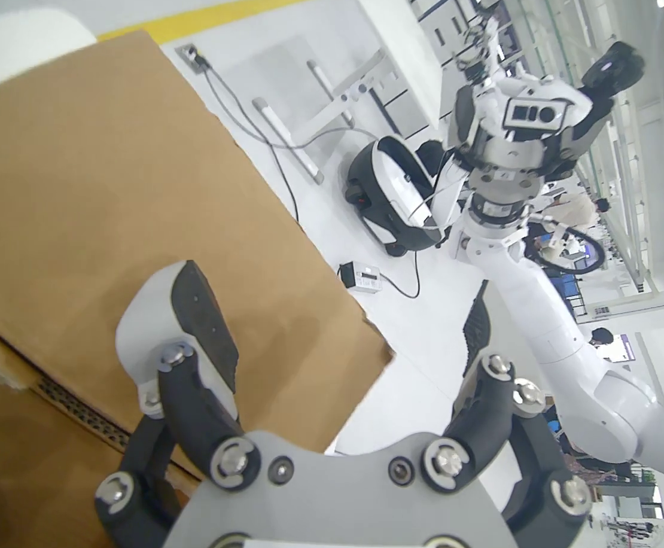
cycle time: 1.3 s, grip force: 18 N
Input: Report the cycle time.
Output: The cycle time is 1.3 s.
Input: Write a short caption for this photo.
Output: Robot gripper beside brown cardboard in a bright workspace
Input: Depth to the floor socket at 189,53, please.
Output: Its depth is about 1.18 m.
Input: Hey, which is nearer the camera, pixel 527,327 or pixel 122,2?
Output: Pixel 527,327 is in front.
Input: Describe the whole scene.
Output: A gripper with grey and black fingers is in the foreground, next to a large piece of brown cardboard. Beyond it, a white robot arm, a black and white machine and some cables can be seen in a bright indoor workspace. The view is tilted, and there are people in the background.
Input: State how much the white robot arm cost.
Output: The photo doesn't show what the robot arm cost, so I can't tell.
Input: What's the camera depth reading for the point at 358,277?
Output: Looks like 1.46 m.
